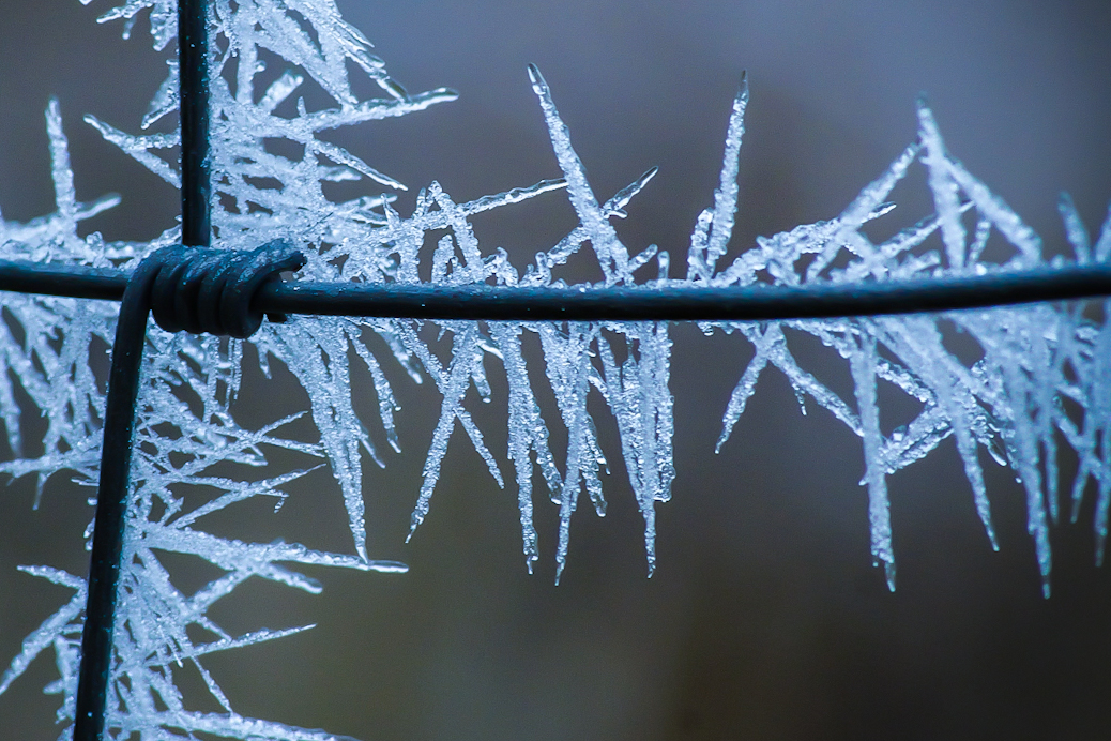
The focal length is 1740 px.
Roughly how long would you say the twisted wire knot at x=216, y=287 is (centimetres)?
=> approximately 1.2 cm
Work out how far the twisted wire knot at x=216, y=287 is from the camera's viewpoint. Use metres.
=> approximately 0.135 m
